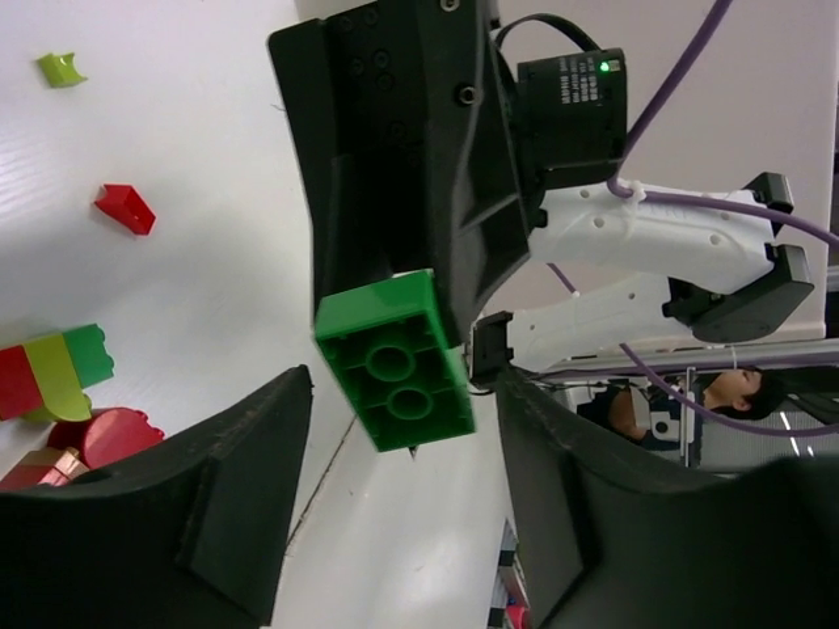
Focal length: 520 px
In a horizontally flipped copy of this image, which side of the red lego at (121, 202) would the green lego at (380, 337) be on, left or right? Answer: left
Is it false that the green brick at (85, 341) is closer to the camera than the green lego at (380, 337)? Answer: yes
If someone meant to list the green lego at (380, 337) and the red lego at (121, 202) from right to left but mistakenly went left to right, which would they name first, the green lego at (380, 337) or the red lego at (121, 202)? Answer: the red lego
Is `depth(the green brick at (85, 341)) - depth(the green lego at (380, 337))` positive or negative? Answer: positive
For someone behind the camera facing the same way, is the green brick at (85, 341) on their left-hand side? Answer: yes
To centre the green brick at (85, 341) in a zoomed-in view, which direction should the view window pan, right or left? Answer: left
